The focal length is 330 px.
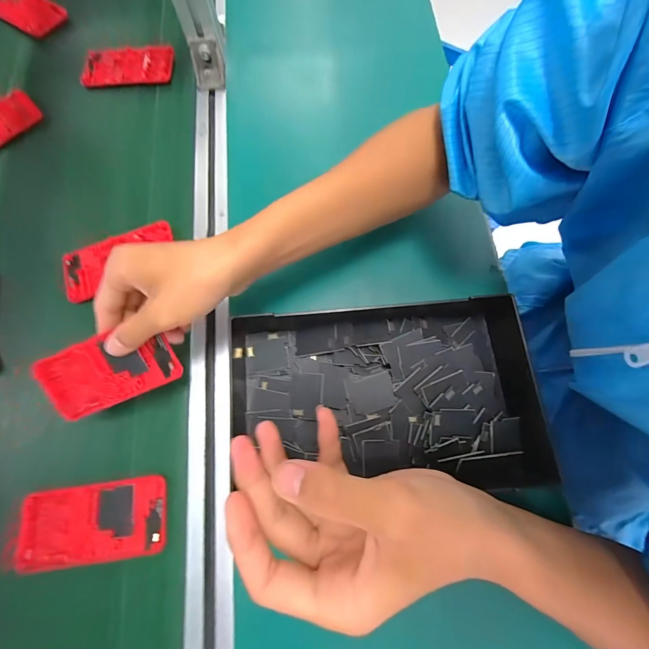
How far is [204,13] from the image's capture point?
39.9cm

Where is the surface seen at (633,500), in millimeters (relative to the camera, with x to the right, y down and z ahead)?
(301, 171, 326)

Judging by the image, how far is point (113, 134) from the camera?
460 mm

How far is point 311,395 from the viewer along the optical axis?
12.17 inches

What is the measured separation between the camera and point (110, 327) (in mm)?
288

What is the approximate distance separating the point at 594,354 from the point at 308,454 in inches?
9.17

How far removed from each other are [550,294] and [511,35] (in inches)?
10.85

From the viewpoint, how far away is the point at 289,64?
1.891ft

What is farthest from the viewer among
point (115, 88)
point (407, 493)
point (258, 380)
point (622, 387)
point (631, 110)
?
point (115, 88)

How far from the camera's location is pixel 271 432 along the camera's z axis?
209 mm

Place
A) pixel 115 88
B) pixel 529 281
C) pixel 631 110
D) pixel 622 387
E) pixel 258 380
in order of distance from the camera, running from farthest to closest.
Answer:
pixel 115 88 → pixel 529 281 → pixel 258 380 → pixel 622 387 → pixel 631 110

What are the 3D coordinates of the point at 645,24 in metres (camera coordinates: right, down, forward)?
(0.151, -0.141, 0.158)

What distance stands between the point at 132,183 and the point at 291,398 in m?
0.401

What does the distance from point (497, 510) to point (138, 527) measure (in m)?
0.287

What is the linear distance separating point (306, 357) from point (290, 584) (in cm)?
18.4

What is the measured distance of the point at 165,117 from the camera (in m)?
0.449

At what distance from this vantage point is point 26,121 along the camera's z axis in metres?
0.430

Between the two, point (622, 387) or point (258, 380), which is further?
point (258, 380)

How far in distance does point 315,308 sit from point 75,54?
0.541 metres

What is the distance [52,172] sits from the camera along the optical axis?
0.459 m

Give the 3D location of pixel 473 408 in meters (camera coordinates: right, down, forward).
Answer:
(0.131, 0.073, 0.294)
